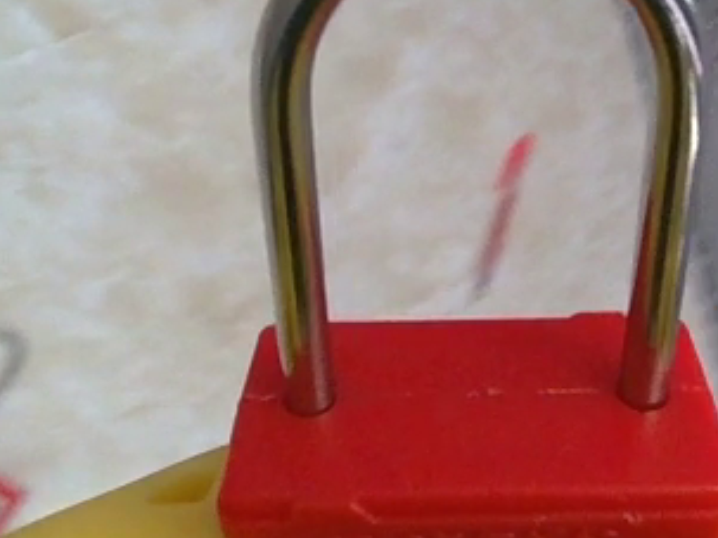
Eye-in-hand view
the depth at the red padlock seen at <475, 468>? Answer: I'd estimate 2.8 inches.
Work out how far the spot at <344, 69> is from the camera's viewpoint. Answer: Depth: 23.9 inches.
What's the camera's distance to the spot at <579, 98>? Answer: I'd say 28.9 inches.
